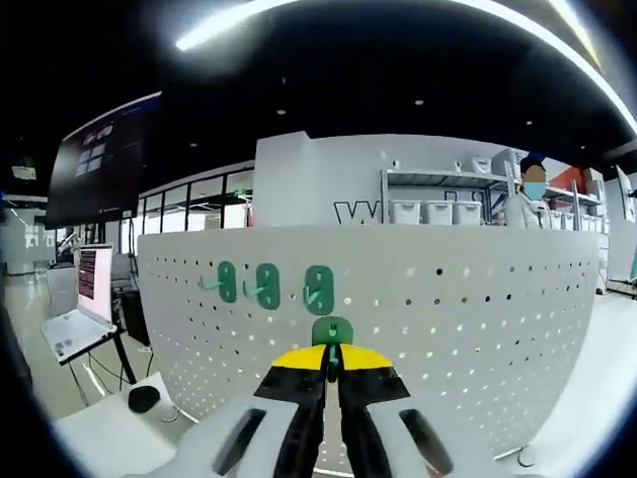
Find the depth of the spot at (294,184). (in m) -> 2.732 m
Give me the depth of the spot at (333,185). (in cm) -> 268.5 cm
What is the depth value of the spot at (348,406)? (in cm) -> 5.4 cm
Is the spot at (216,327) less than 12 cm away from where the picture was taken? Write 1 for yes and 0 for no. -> 0
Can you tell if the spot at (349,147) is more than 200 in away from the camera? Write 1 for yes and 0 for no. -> 0
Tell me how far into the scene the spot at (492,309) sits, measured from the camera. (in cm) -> 13.7 cm
